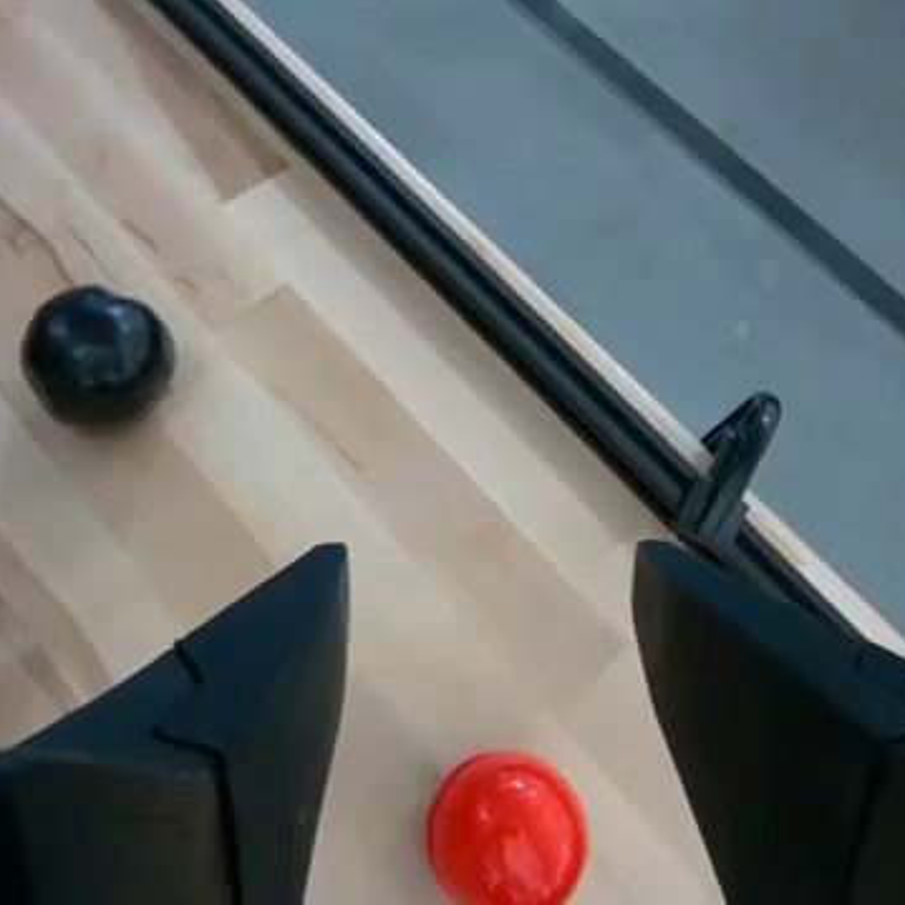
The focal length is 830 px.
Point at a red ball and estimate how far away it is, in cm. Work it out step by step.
Position in the image: (505, 828)
Edges: (427, 828), (586, 828)
Apparent size = 586 - 427 = 159 px
True size ≈ 5.5 cm
Depth = focal length · true size / apparent size = 830 · 5.5 / 159 = 28.7 cm
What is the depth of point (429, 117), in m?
1.580
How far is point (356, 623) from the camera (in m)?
0.330
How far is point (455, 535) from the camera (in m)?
0.350
